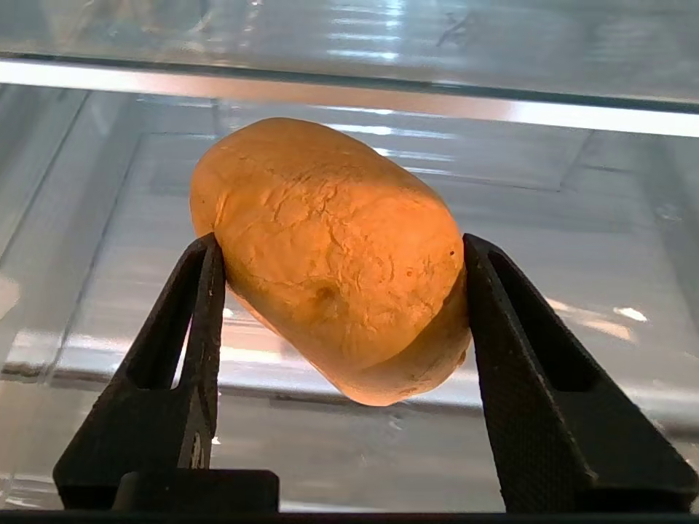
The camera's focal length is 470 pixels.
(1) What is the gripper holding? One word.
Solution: Potato
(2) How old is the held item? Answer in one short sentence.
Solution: I can't tell its age from the photo.
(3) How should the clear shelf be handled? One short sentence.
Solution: Avoid knocking it, and keep the gripper clear of its front edge.
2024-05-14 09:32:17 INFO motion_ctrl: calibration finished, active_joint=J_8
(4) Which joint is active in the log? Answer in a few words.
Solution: Joint J_8
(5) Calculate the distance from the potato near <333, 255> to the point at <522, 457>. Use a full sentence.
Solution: The vector from the potato near <333, 255> to the point at <522, 457> has a length of 5.2 centimeters.
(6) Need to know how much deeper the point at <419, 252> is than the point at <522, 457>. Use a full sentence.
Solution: Measured from the camera, the point at <419, 252> sits behind the point at <522, 457> by 2.4 centimeters.
